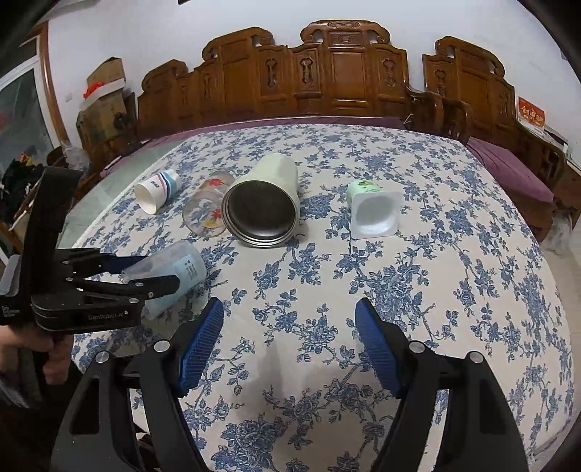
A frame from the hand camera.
Depth check: which is nearer the camera, the point at (307, 430) or the point at (232, 209)? Return JSON. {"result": "point at (307, 430)"}
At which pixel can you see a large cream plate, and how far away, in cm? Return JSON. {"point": null, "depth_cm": null}
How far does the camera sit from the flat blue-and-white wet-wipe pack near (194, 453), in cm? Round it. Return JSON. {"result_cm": null}
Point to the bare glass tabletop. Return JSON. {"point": null}
